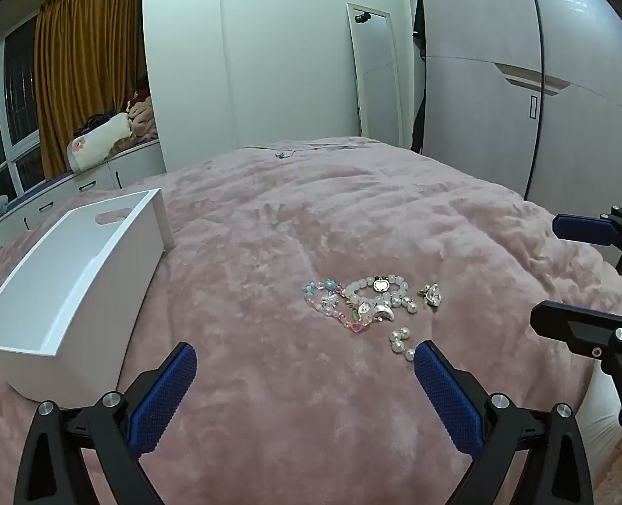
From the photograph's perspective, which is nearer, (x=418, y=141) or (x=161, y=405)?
(x=161, y=405)

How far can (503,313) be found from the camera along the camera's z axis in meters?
0.250

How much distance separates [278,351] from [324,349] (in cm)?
4.3

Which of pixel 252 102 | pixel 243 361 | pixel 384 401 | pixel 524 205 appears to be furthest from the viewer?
pixel 252 102

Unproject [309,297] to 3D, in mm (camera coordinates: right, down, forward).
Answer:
(-1, 51, 299)

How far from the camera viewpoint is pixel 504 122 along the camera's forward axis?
1.156m

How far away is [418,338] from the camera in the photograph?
0.248 metres

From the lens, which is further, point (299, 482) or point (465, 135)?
point (465, 135)

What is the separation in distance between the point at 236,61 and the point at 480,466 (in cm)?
150.5

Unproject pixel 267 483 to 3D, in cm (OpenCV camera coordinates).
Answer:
(-3.0, 16.4, 13.7)

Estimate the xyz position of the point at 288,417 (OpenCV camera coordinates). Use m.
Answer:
(-0.017, 0.131, 0.185)

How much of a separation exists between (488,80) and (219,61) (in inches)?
60.21

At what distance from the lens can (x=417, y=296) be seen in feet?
0.965

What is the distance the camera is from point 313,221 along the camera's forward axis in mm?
434

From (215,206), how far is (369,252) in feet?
1.022

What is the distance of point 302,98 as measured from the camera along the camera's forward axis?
4.468 ft

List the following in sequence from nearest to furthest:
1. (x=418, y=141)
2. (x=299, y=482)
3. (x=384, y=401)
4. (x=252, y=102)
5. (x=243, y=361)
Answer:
(x=299, y=482) → (x=384, y=401) → (x=243, y=361) → (x=252, y=102) → (x=418, y=141)

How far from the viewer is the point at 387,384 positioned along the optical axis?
211 mm

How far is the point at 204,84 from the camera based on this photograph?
104.6cm

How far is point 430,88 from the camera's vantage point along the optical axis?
1.551m

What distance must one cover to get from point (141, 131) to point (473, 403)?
1.777m

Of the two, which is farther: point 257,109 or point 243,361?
point 257,109

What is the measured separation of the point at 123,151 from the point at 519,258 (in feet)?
5.900
